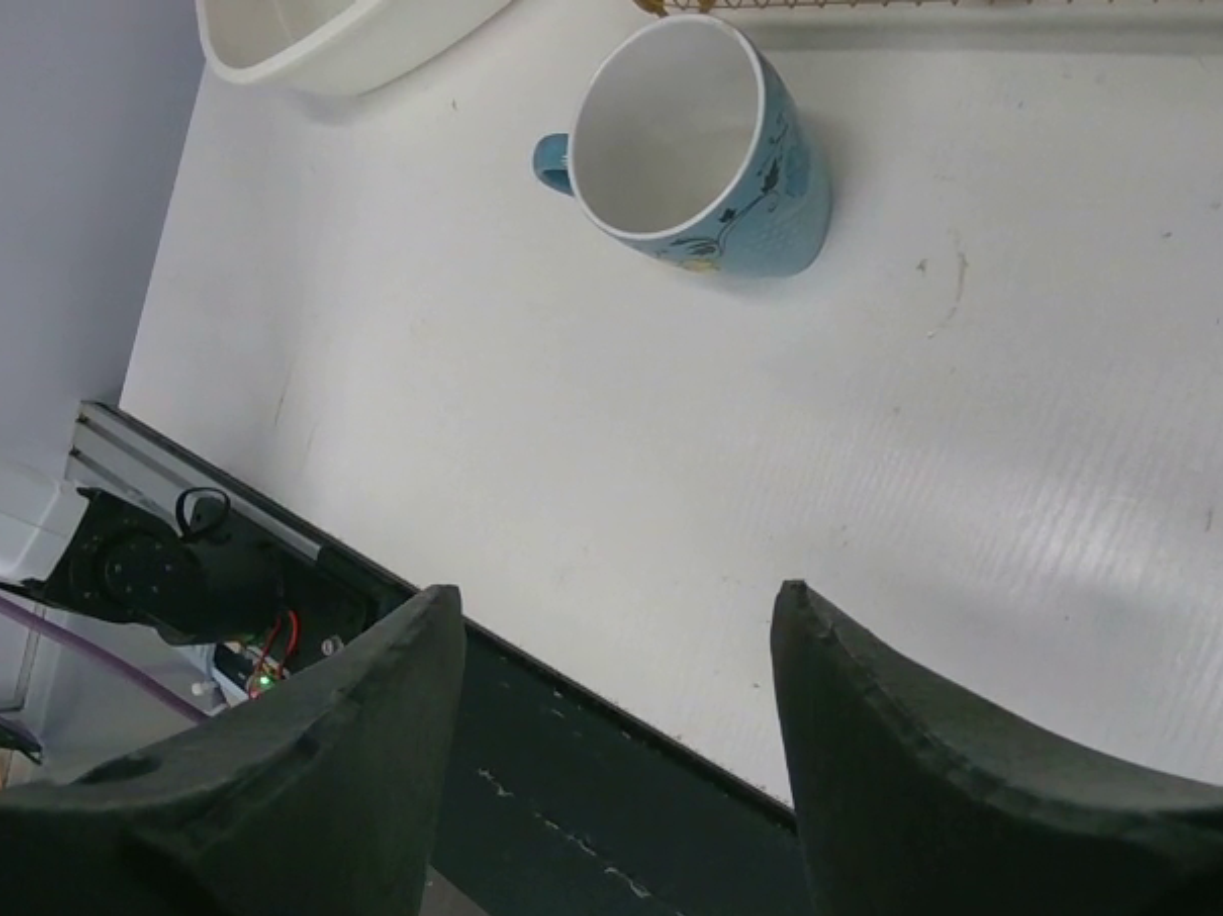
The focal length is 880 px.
[request] Along whichever side is longest, how long is the mug, in centimetres? Just the number.
[reply] 11
[request] What's the camera's distance to the mug, in centimetres? Just the number.
[reply] 38
[request] Give your best guess for how wide the mug is. Measure in centimetres. Just the number.
[reply] 7
